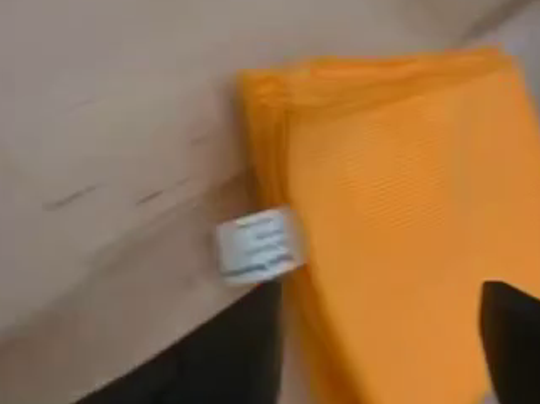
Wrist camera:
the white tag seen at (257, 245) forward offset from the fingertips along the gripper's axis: 61 mm
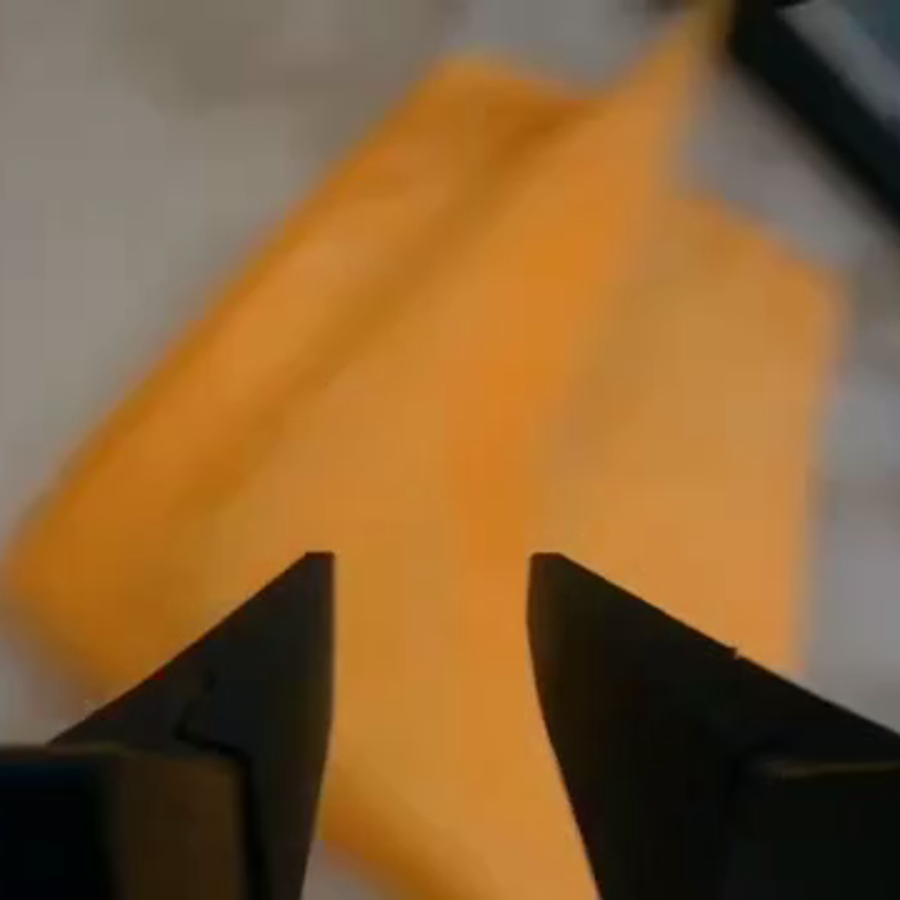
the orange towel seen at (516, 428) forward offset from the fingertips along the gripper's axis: 127 mm
